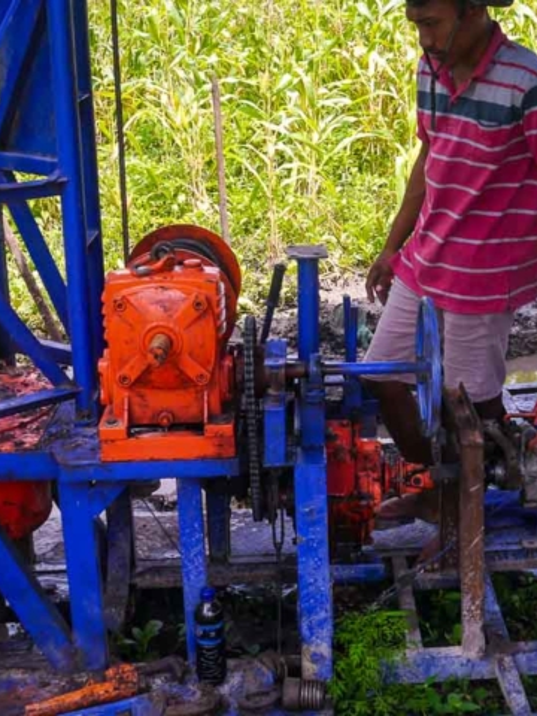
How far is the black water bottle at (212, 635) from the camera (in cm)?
352.3
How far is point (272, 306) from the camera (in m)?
3.643
